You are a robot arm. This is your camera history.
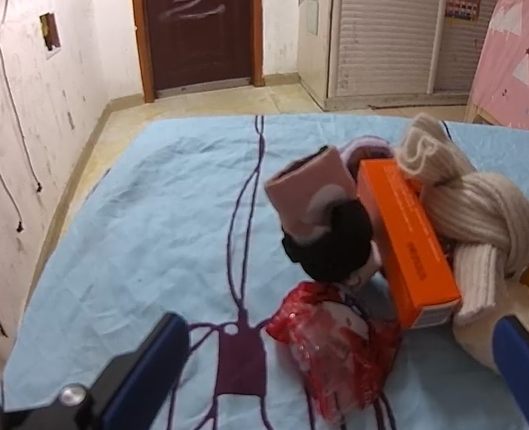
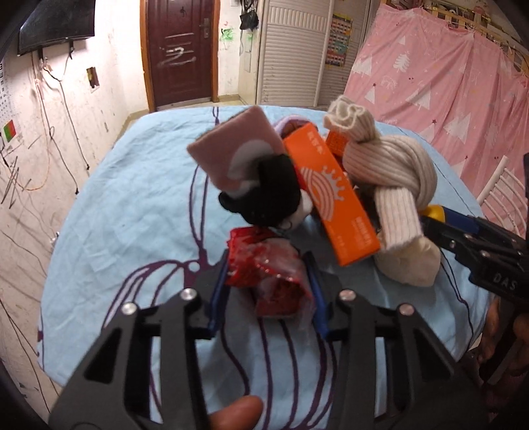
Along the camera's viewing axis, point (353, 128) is 10.8 cm out.
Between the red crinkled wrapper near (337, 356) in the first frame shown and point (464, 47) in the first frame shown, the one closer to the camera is the red crinkled wrapper near (337, 356) in the first frame shown.
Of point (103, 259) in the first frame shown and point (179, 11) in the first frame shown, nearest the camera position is point (103, 259) in the first frame shown.
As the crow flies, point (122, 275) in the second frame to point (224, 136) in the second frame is 11.4 cm.
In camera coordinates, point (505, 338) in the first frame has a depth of 8.7 cm.
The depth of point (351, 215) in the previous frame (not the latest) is 16.0 cm.
